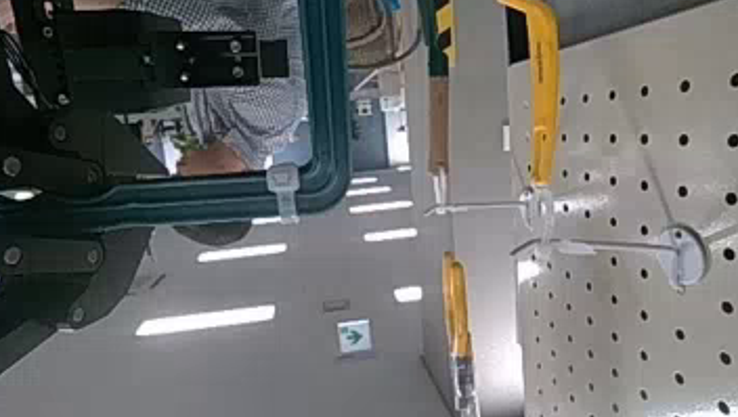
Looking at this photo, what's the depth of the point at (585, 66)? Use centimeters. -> 33.1
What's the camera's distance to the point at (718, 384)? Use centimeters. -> 25.6
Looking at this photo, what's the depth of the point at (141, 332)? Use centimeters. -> 375.5
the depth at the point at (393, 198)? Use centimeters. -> 463.6
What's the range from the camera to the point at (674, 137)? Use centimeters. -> 26.2
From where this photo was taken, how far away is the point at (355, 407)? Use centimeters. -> 301.6
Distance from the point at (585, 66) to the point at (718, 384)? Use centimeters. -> 21.7
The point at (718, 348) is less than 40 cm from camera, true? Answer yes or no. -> yes
